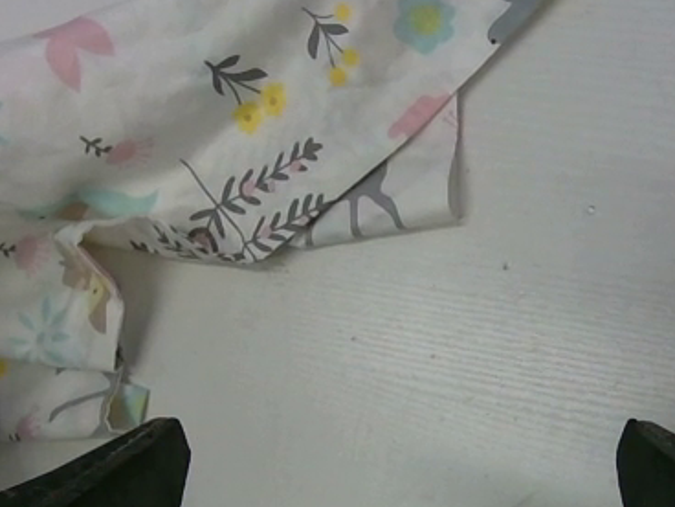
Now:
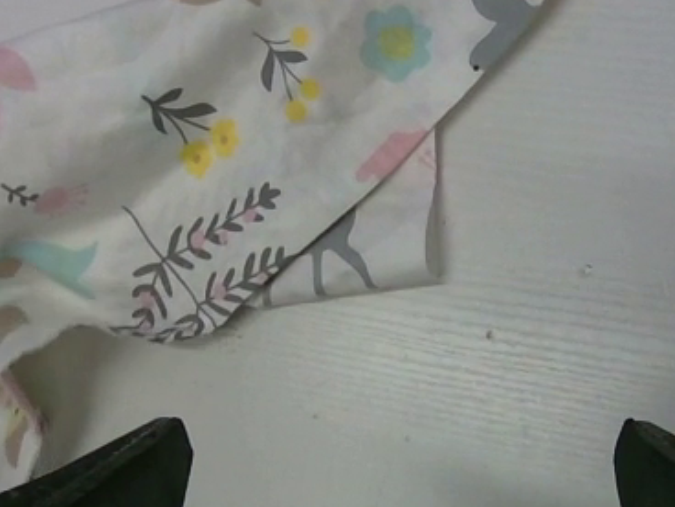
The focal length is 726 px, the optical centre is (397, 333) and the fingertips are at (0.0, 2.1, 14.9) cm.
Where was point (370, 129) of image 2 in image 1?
[401, 93]
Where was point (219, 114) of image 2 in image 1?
[269, 79]
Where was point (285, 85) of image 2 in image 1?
[328, 54]
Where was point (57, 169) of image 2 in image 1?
[129, 124]
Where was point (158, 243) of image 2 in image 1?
[213, 191]
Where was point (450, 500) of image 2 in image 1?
[469, 407]
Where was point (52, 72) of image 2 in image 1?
[128, 40]
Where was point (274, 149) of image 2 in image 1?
[317, 109]
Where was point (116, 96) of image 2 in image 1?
[182, 61]
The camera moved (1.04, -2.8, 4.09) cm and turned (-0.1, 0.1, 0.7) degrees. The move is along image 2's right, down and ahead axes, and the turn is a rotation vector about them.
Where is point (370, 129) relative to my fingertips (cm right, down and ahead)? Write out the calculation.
In image 1: (401, 93)
Lens distortion: small
Without the rotation = (401, 93) rotated by (0.1, -0.1, -0.7) degrees = (397, 92)
Parallax in y = 92 - 129 = -37 px
Pixels from centre = 92 - 333 = -241 px
Depth = (focal length * move down - pixels from centre * move ahead) / parallax = (726 * (-2.8) - (-241) * 4.09) / (-37) = (-2032.8 - (-985.69)) / (-37) = -1047.11 / (-37) = 28.3 cm
Right of the camera = (x - centre x) * depth / focal length = (370 - 397) * 28.3 / 726 = -1.1 cm
Down from the camera = (y - centre y) * depth / focal length = (129 - 333) * 28.3 / 726 = -8.0 cm
Offset = (right, down, depth) - fingertips = (-1.1, -8.0, 28.3) - (0.0, 2.1, 14.9) = (-1.1, -10.1, 13.4) cm
If I closed now, would that point be between the fingertips? no
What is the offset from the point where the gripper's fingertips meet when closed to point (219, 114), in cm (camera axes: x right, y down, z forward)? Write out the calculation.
In image 1: (269, 79)
Lens distortion: small
Without the rotation = (269, 79) rotated by (0.1, -0.1, -0.7) degrees = (265, 79)
Parallax in x = 265 - 219 = 46 px
Pixels from centre = 265 - 397 = -132 px
Depth = (focal length * move right - pixels from centre * move ahead) / parallax = (726 * 1.04 - (-132) * 4.09) / 46 = (755.04 - (-539.88)) / 46 = 1294.92 / 46 = 28.2 cm
Right of the camera = (x - centre x) * depth / focal length = (219 - 397) * 28.2 / 726 = -6.9 cm
Down from the camera = (y - centre y) * depth / focal length = (114 - 333) * 28.2 / 726 = -8.5 cm
Offset = (right, down, depth) - fingertips = (-6.9, -8.5, 28.2) - (0.0, 2.1, 14.9) = (-6.9, -10.6, 13.3) cm
If I closed now, would that point be between the fingertips? no
